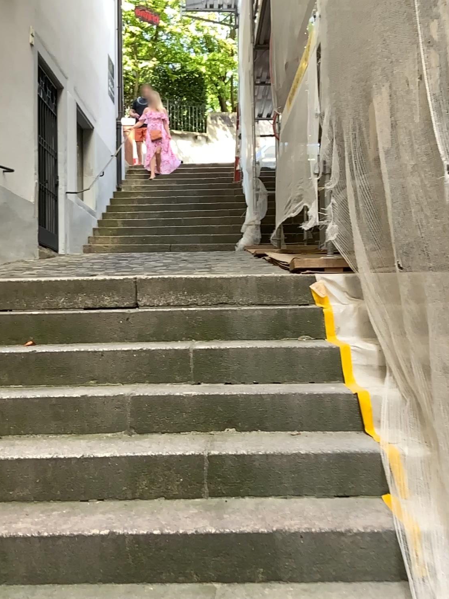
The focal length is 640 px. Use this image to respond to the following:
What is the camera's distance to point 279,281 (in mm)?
3544

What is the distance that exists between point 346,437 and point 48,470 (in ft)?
3.53

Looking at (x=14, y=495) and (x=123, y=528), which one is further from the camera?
(x=14, y=495)

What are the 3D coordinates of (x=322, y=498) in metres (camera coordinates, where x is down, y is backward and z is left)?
(0.68, -2.19, -0.34)

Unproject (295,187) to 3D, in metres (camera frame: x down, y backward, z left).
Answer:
(-0.80, -4.56, -0.50)

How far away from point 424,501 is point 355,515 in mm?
227

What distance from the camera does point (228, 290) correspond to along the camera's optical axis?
3421 mm

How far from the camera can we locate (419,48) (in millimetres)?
2079

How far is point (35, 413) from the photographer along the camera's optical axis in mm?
2628

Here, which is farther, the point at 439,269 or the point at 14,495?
the point at 14,495

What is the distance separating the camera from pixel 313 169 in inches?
161

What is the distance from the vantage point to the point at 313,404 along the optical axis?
259cm

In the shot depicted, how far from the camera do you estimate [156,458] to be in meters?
2.30

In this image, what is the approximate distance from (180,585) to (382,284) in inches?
56.5

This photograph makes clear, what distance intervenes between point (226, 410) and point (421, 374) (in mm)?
806

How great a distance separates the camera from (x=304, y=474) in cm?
224

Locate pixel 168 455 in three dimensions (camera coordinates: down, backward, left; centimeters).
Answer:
(56, -230, 20)

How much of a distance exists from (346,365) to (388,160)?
898mm

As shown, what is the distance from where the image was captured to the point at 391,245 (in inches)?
97.4

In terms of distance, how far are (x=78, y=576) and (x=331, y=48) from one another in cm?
276
